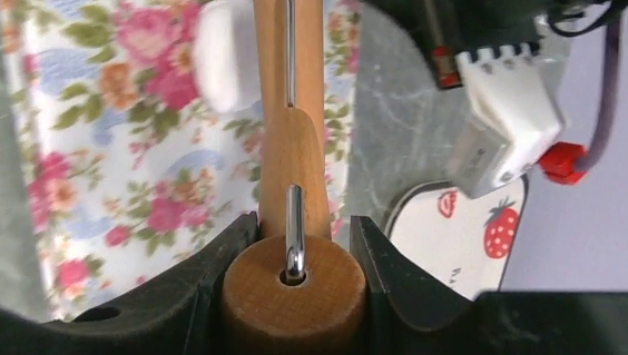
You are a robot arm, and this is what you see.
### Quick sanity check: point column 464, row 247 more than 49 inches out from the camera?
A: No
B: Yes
A

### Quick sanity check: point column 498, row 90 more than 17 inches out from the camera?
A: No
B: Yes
A

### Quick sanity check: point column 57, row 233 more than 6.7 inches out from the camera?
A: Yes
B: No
A

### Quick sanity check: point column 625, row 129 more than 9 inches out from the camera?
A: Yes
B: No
A

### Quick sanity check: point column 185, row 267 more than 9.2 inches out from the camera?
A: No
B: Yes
A

